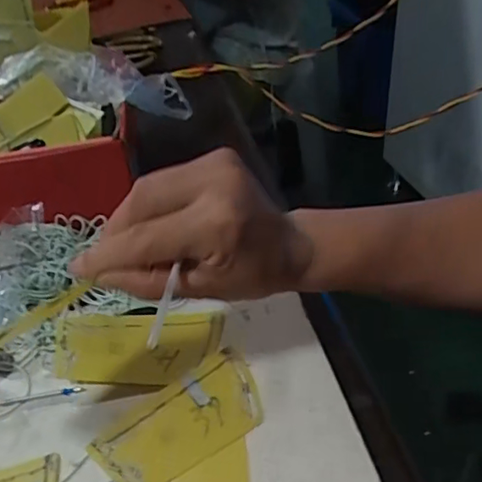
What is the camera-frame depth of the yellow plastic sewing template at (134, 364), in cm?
41.5
